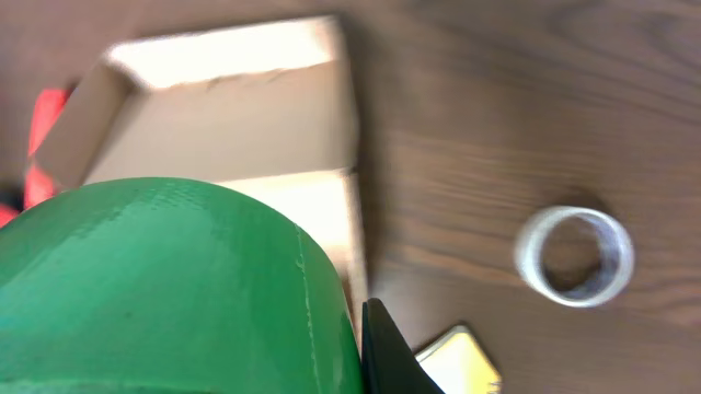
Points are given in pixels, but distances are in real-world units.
Operator: How far is pixel column 359, row 139 from pixel column 394, row 259? Roughly is fine.
Robot: 120 millimeters.
Operator: Checking: how far is pixel column 388, row 81 from my camera right now? Roughly is fine.
Robot: 336 millimeters.
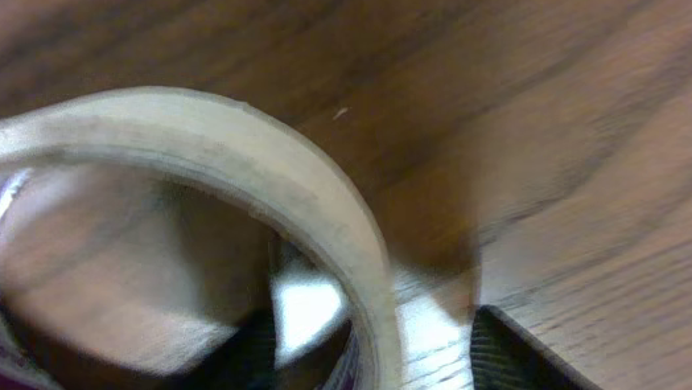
Operator: How far is pixel column 623, row 138 from pixel column 48, row 24? Roughly is fine.
Robot: 110 millimeters.
Operator: Checking: how far is pixel column 210, row 107 from my camera right now? Roughly is fine.
Robot: 79 millimeters.
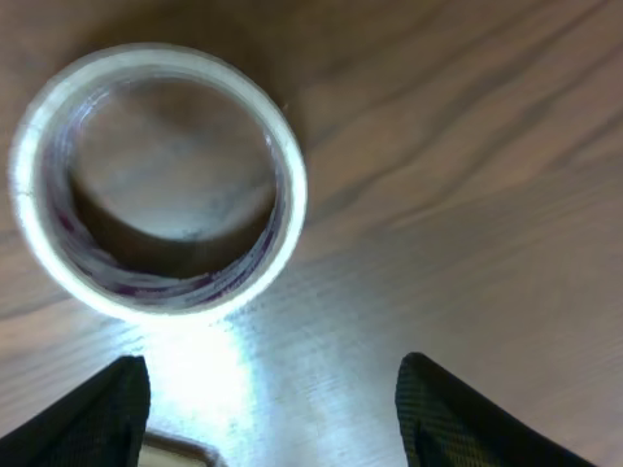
Operator: How far is pixel column 440, row 231 from pixel column 553, row 162? Roughly is fine.
Robot: 52 millimeters.
Operator: Checking: how far is pixel column 440, row 231 from my camera right now? Roughly is fine.
Robot: 178 millimeters.
